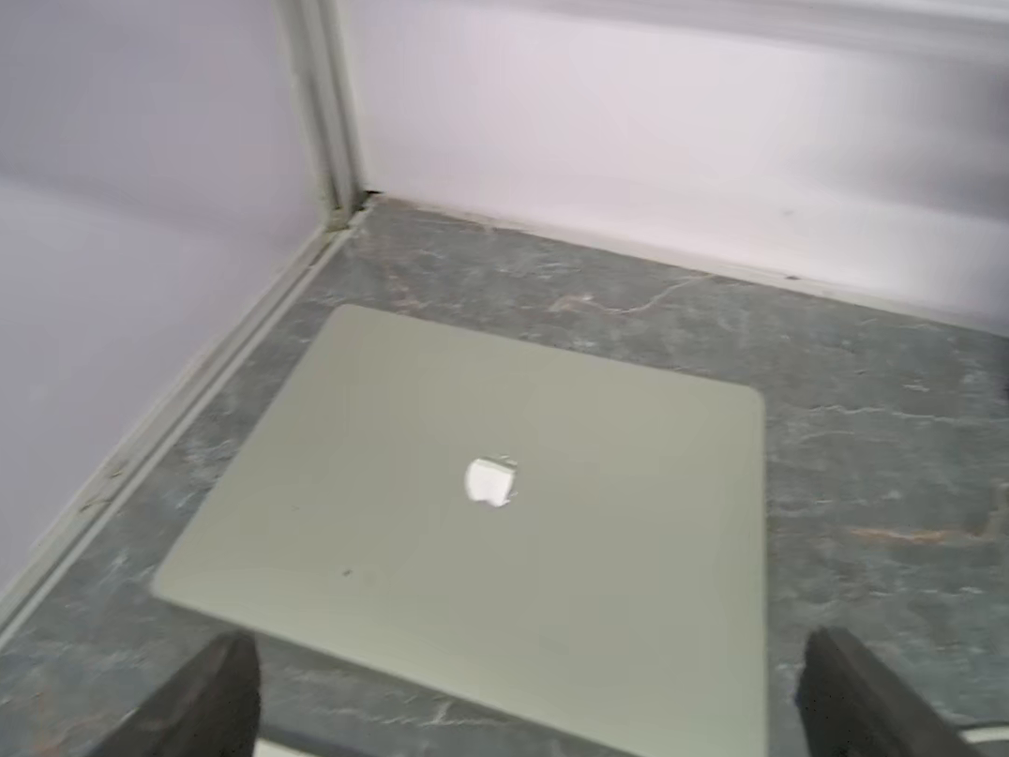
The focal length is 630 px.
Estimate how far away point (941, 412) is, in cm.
41.8
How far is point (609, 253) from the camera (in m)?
0.535
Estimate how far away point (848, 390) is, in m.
0.432
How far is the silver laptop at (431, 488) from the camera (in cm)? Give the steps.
Physical span: about 30.3 cm
Edges: (253, 431), (763, 594)
Span in the image = sqrt((763 - 253)^2 + (594 - 431)^2) = 535 px
Depth = focal length * physical span / span in the image = 630 * 30.3 / 535 = 35.7 cm
